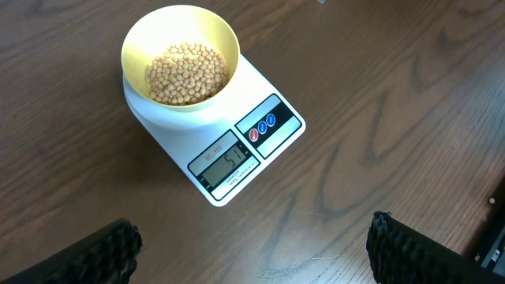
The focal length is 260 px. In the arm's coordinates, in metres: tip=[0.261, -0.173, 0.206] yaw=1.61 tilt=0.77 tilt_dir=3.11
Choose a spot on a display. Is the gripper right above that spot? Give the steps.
Display: pixel (230, 161)
Spot straight below the gripper: (239, 227)
Offset right in the image ≈ -0.014 m
Offset up in the image ≈ 0.075 m
Image right, in the arm's axes = (cos(yaw), sin(yaw)) = (cos(1.61), sin(1.61)) = (-0.039, 0.999)
Image up, in the arm's axes = (-sin(yaw), cos(yaw)) = (-0.999, -0.039)
Move = offset right · image right + offset up · image up = -0.014 · (-0.039, 0.999) + 0.075 · (-0.999, -0.039) = (-0.074, -0.017) m
Goal = tip + move = (0.261, -0.173) + (-0.074, -0.017) = (0.187, -0.190) m
Length of the move = √((-0.074)² + (-0.017)²) = 0.076 m
Lined up (within 0.02 m)? 0.076 ≥ 0.02, so no
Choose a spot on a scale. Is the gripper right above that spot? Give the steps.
Scale: pixel (264, 82)
Spot straight below the gripper: (239, 227)
Offset right in the image ≈ 0.026 m
Offset up in the image ≈ 0.178 m
Image right, in the arm's axes = (cos(yaw), sin(yaw)) = (cos(1.61), sin(1.61)) = (-0.039, 0.999)
Image up, in the arm's axes = (-sin(yaw), cos(yaw)) = (-0.999, -0.039)
Move = offset right · image right + offset up · image up = 0.026 · (-0.039, 0.999) + 0.178 · (-0.999, -0.039) = (-0.179, 0.019) m
Goal = tip + move = (0.261, -0.173) + (-0.179, 0.019) = (0.082, -0.154) m
Length of the move = √((-0.179)² + 0.019²) = 0.180 m
Lined up (within 0.02 m)? 0.180 ≥ 0.02, so no
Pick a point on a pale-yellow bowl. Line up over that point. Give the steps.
Pale-yellow bowl: pixel (138, 35)
Spot straight below the gripper: (239, 227)
Offset right in the image ≈ -0.115 m
Offset up in the image ≈ 0.192 m
Image right, in the arm's axes = (cos(yaw), sin(yaw)) = (cos(1.61), sin(1.61)) = (-0.039, 0.999)
Image up, in the arm's axes = (-sin(yaw), cos(yaw)) = (-0.999, -0.039)
Move = offset right · image right + offset up · image up = -0.115 · (-0.039, 0.999) + 0.192 · (-0.999, -0.039) = (-0.187, -0.122) m
Goal = tip + move = (0.261, -0.173) + (-0.187, -0.122) = (0.074, -0.295) m
Length of the move = √((-0.187)² + (-0.122)²) = 0.223 m
Lined up already (within 0.02 m)? 0.223 ≥ 0.02, so no
